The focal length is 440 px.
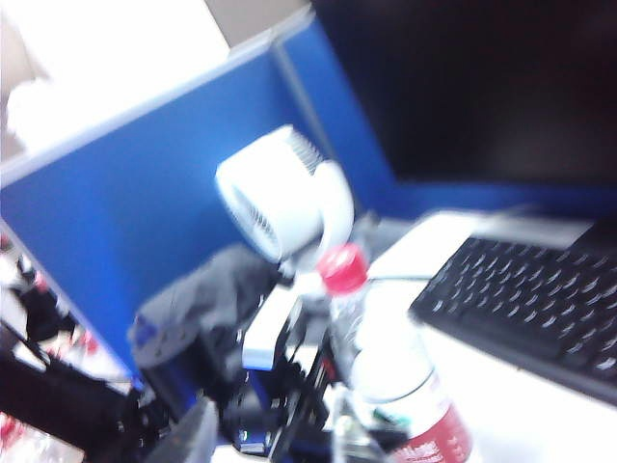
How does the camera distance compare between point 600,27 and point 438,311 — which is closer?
point 600,27

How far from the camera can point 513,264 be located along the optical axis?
1.609ft

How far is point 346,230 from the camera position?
761mm

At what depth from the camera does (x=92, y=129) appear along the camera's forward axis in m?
0.653

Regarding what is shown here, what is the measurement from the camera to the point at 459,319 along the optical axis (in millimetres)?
474

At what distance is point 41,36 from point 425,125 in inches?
42.03

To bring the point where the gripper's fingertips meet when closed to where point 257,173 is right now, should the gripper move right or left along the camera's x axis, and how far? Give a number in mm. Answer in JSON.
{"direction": "left", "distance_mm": 78}

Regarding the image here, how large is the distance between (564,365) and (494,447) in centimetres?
9.2

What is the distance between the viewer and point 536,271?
1.517 ft

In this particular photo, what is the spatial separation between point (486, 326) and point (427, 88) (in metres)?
0.249

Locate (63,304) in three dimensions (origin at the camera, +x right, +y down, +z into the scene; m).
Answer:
(-0.388, 0.115, 0.682)

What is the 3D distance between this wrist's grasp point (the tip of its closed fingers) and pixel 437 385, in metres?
0.238

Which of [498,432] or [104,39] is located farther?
[104,39]

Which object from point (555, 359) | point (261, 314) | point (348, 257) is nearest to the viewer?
point (348, 257)

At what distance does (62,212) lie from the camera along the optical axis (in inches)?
25.87

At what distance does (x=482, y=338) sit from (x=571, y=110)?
22.6 centimetres

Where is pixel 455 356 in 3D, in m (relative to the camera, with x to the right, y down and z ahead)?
(0.148, 0.132, 0.459)

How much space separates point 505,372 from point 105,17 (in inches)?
47.56

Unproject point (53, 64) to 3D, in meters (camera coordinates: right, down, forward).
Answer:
(-0.662, -0.422, 1.118)

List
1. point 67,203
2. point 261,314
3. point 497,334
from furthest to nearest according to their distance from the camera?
point 67,203 > point 497,334 > point 261,314

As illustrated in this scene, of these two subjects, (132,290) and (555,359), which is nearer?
(555,359)

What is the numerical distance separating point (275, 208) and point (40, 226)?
34.4cm

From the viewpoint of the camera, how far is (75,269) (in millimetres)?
680

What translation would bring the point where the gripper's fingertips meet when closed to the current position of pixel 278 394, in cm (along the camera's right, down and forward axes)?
(-1.8, 8.8, 23.8)

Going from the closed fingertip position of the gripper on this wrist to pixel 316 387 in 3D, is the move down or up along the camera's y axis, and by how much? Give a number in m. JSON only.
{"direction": "down", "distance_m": 0.089}

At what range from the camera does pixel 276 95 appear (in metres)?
0.804

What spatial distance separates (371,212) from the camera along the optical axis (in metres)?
0.916
